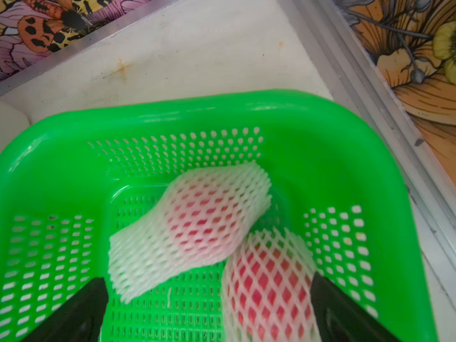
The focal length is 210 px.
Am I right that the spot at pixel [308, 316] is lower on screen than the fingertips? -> Yes.
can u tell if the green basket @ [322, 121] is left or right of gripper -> From what I can see, right.
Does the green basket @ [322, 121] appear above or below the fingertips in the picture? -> The green basket @ [322, 121] appears above the fingertips in the picture.
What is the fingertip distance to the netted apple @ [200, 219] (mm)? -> Estimated at 54 millimetres.
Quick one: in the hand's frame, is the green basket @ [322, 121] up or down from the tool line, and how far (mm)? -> The gripper should go 53 millimetres up.
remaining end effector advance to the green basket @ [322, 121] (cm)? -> Looks like 6.1 centimetres.
